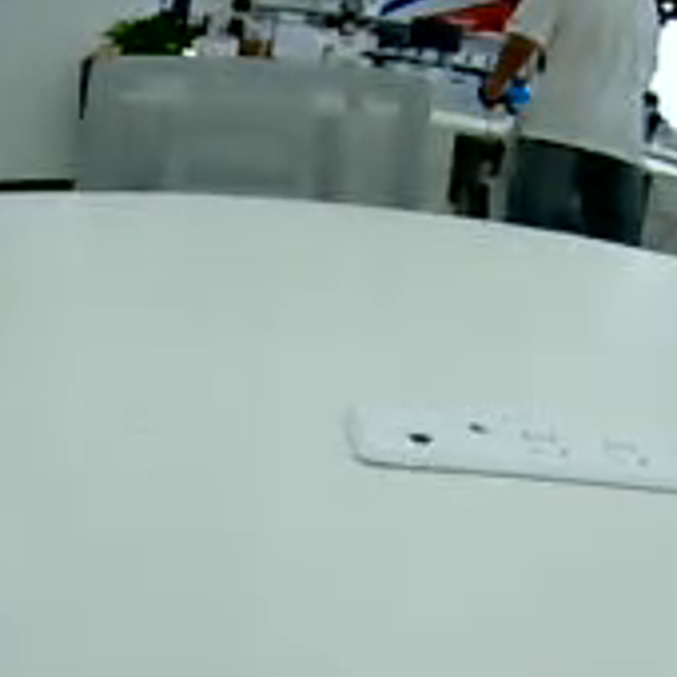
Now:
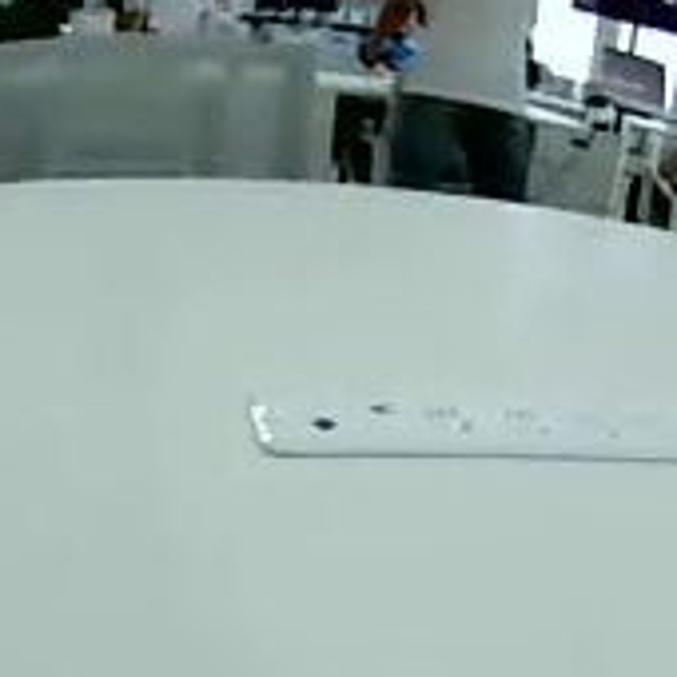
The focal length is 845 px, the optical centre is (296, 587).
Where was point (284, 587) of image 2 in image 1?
[363, 591]
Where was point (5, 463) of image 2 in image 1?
[93, 451]
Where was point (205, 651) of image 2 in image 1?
[275, 646]
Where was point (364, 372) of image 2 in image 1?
[463, 393]
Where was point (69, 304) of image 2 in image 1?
[173, 308]
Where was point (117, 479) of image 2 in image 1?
[204, 475]
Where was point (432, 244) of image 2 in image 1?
[540, 279]
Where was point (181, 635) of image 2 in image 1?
[252, 629]
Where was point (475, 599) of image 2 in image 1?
[559, 620]
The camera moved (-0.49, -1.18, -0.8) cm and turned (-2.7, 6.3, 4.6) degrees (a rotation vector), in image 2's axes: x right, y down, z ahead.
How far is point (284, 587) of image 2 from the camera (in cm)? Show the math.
In image 1: (363, 591)
Lens distortion: small
Without the rotation = (363, 591) rotated by (2.7, -6.3, -4.6) degrees = (269, 550)
Parallax in y = 550 - 587 = -37 px
Pixels from centre = 550 - 587 = -37 px
Depth = (focal length * move down - pixels from centre * move ahead) / parallax = (845 * (-1.18) - (-37) * (-0.8)) / (-37) = (-997.1 - 29.6) / (-37) = -1026.7 / (-37) = 27.7 cm
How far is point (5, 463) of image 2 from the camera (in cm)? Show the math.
In image 1: (93, 451)
Lens distortion: too large to triangulate
Depth by eye ≈ 32.8 cm
